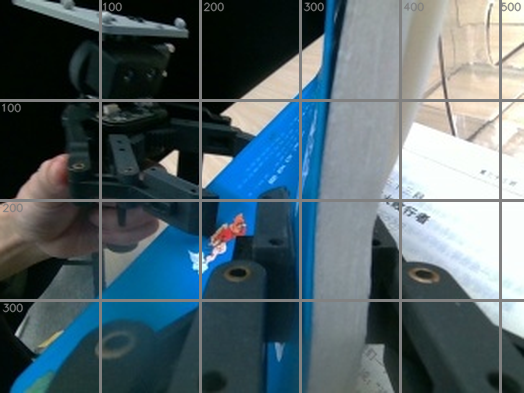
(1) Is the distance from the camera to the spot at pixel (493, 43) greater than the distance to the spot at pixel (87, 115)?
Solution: Yes
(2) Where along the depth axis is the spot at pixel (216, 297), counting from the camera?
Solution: 65 millimetres
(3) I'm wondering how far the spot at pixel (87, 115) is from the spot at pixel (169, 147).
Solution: 52 millimetres
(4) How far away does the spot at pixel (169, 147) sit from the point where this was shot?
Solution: 243 millimetres
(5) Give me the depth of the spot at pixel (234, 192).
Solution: 195 millimetres
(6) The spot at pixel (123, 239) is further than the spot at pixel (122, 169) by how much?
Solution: 84 millimetres
